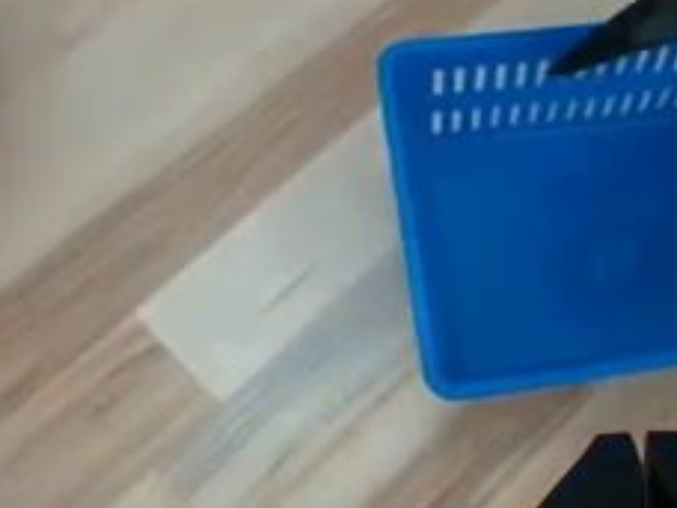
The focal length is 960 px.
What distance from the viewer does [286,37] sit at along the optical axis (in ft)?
1.223

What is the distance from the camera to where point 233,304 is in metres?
0.346

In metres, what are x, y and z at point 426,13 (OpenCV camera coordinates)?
(0.035, -0.091, 0.374)

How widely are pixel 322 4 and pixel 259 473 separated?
6.85 inches

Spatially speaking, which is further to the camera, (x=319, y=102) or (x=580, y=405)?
(x=319, y=102)

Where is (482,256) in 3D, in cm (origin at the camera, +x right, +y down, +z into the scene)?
(5.2, 0.1, 34.6)

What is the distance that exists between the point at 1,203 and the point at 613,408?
22.2 cm

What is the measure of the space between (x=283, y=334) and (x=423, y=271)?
0.233 feet

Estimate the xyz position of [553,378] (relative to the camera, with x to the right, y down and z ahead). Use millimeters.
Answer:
(63, 37, 276)

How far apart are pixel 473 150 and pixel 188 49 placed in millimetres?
109

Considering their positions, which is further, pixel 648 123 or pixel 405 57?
pixel 648 123

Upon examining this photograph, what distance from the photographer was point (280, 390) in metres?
0.337

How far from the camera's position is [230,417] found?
0.335 meters

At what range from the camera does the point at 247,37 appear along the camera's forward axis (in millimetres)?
373

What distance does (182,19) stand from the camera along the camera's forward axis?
0.376 m

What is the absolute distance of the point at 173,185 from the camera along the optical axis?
0.359 meters

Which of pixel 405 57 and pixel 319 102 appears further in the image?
pixel 319 102

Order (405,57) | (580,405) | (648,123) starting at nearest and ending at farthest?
1. (405,57)
2. (580,405)
3. (648,123)

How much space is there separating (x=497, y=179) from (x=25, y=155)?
0.537 ft

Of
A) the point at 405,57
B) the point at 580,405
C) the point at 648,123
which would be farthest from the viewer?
the point at 648,123

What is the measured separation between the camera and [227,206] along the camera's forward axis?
1.167 feet

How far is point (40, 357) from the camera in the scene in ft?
1.128

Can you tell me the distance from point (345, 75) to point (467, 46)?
7.4 cm
